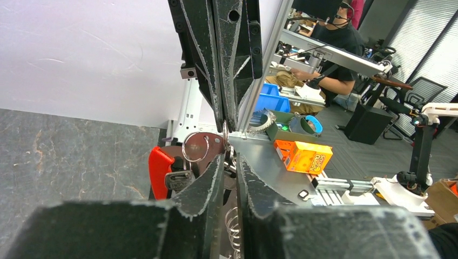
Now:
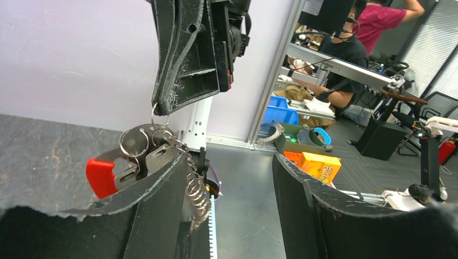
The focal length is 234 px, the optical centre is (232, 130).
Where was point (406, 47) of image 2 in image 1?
[394, 31]
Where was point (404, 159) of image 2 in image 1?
[389, 143]
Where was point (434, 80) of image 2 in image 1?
[419, 65]
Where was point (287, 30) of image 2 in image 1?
[280, 15]
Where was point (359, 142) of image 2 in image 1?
[347, 127]
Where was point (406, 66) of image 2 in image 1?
[394, 51]
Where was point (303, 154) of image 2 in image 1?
[296, 143]
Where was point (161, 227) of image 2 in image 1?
on the gripper
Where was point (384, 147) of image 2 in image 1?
[371, 132]
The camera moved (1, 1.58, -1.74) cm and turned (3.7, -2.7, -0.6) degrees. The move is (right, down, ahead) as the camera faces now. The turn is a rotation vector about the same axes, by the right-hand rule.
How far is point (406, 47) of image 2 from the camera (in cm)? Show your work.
In image 1: (394, 31)
Lens distortion: small
Without the rotation = (394, 31) rotated by (-3.7, 2.7, 0.6) degrees = (407, 47)
Parallax in x = 407 − 406 = 1 px, too small to triangulate
Estimated depth ≈ 403.9 cm
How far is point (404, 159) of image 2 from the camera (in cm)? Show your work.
In image 1: (389, 143)
Lens distortion: small
Without the rotation = (389, 143) rotated by (-3.7, 2.7, 0.6) degrees = (406, 161)
Parallax in x = 406 − 404 = 2 px, too small to triangulate
Estimated depth ≈ 312.8 cm
